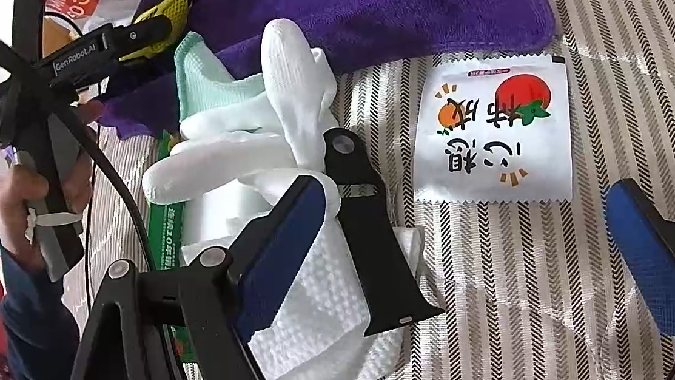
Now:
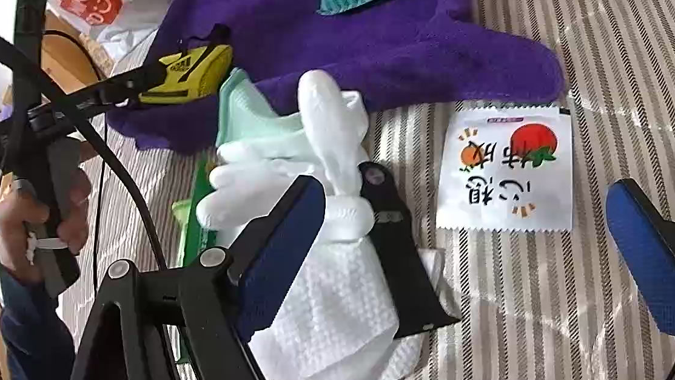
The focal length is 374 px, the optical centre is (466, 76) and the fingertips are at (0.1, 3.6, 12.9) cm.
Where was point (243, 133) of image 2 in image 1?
[204, 104]
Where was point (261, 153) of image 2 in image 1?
[222, 126]
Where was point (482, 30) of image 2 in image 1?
out of view
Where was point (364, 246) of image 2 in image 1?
[330, 227]
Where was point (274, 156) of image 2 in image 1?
[235, 128]
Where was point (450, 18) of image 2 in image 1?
out of view
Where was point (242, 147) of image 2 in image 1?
[204, 120]
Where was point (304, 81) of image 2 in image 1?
[267, 36]
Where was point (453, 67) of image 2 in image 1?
[429, 14]
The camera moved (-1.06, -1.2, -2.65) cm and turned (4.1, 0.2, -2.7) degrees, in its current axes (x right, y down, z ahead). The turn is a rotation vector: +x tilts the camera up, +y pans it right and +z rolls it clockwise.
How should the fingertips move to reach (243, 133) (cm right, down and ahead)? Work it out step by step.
In image 1: (204, 104)
Lens distortion: too large to triangulate
Depth by eye ≈ 17.3 cm
Right of the camera ≈ -11.9 cm
Down from the camera ≈ 3.0 cm
From the fingertips = (right, down, depth) − fingertips = (-11.9, 3.0, 17.3) − (0.1, 3.6, 12.9) = (-12.0, -0.6, 4.4) cm
Between the fingers? no
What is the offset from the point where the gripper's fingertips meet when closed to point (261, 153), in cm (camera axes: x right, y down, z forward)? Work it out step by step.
In image 1: (222, 126)
Lens distortion: too large to triangulate
Depth by eye ≈ 16.9 cm
Right of the camera ≈ -10.5 cm
Down from the camera ≈ 4.0 cm
From the fingertips = (right, down, depth) − fingertips = (-10.5, 4.0, 16.9) − (0.1, 3.6, 12.9) = (-10.6, 0.4, 4.0) cm
Between the fingers? no
